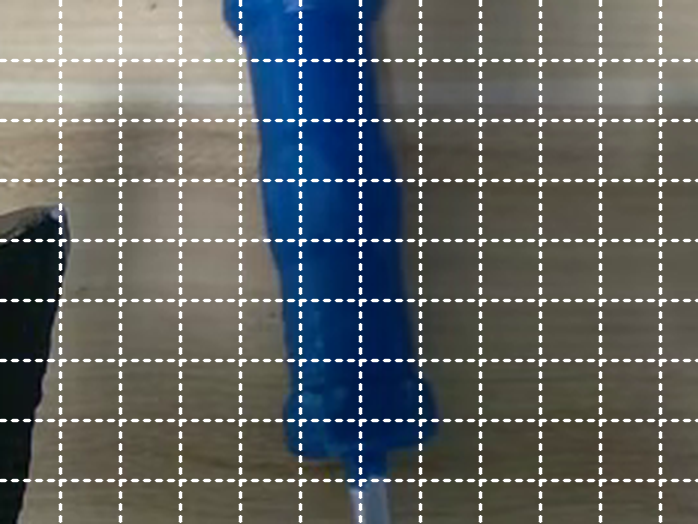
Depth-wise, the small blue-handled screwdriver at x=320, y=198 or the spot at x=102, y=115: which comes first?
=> The small blue-handled screwdriver at x=320, y=198 sits closer.
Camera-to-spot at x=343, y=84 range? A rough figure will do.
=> Roughly 13 cm.
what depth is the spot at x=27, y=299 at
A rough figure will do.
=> About 9 cm.
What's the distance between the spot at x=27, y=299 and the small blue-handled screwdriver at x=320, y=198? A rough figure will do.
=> I'd say 4 cm.
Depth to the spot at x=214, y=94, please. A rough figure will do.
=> Around 15 cm.
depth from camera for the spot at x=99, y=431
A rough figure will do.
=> The spot at x=99, y=431 sits about 13 cm away.
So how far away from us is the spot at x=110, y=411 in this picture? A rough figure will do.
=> It's about 13 cm away.
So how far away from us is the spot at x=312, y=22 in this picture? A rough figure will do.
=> Its depth is about 13 cm.
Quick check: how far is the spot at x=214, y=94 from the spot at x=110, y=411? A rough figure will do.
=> roughly 5 cm
